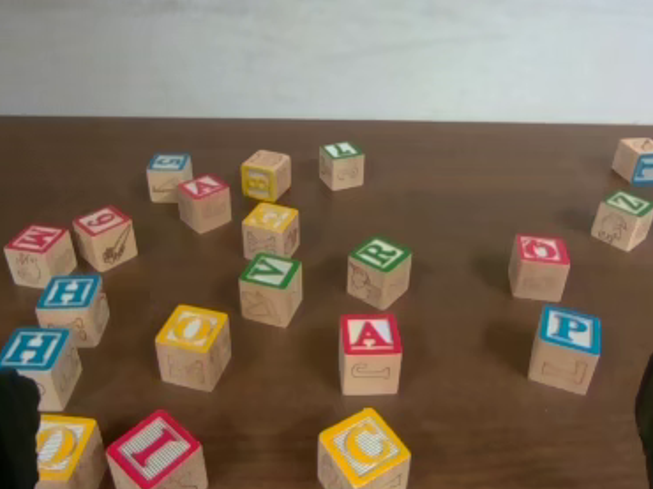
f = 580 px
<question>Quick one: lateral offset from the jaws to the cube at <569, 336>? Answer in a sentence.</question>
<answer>That's 13.2 cm right.</answer>
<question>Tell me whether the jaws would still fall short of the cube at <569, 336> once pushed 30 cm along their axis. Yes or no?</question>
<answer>no</answer>
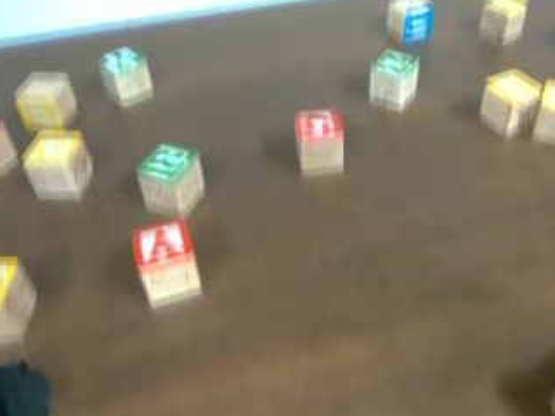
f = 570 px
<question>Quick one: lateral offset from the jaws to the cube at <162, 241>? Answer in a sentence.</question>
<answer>That's 9.0 cm left.</answer>
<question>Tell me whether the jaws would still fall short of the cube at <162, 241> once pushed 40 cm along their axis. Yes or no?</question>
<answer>no</answer>
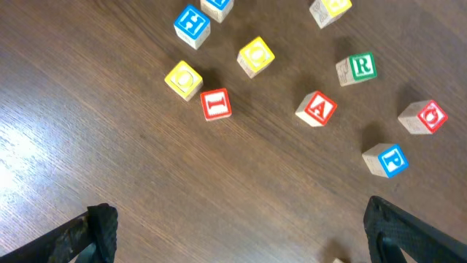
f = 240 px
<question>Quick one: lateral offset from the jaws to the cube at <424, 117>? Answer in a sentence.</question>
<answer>That's 22.9 cm right.</answer>
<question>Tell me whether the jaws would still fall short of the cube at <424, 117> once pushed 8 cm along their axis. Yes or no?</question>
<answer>yes</answer>
